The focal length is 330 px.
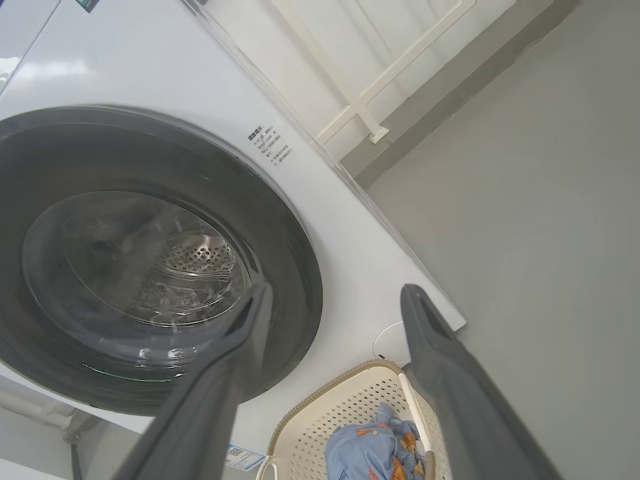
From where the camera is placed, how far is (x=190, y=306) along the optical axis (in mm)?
507

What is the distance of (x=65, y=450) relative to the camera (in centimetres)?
122.6

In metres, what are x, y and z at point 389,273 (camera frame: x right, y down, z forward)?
(0.100, 0.050, 0.478)

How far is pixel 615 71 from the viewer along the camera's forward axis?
0.693 m

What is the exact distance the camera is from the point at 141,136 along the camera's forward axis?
299mm

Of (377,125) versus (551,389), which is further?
(377,125)

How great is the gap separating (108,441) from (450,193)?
4.651 feet

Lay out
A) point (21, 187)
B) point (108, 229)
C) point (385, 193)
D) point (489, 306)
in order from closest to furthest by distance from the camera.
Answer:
point (21, 187), point (108, 229), point (489, 306), point (385, 193)

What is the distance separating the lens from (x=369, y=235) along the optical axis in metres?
0.442

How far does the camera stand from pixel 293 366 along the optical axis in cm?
48.1

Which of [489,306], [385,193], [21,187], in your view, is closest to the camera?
[21,187]

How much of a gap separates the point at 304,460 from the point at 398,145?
91.4 cm

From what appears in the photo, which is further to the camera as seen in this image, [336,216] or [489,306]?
[489,306]

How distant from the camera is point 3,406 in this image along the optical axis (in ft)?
3.963

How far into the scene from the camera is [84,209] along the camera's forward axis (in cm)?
38.6

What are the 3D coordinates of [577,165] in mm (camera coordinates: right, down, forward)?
(501, -146, 619)

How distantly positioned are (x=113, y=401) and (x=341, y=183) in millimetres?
463

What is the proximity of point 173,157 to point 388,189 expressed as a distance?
82.0 centimetres

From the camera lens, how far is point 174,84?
1.069 ft

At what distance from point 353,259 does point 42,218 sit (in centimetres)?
37.4

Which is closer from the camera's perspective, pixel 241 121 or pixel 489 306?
pixel 241 121

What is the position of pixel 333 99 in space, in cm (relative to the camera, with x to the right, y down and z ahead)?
(4.5, -48.8, 114.6)

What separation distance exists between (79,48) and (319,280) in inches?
13.26
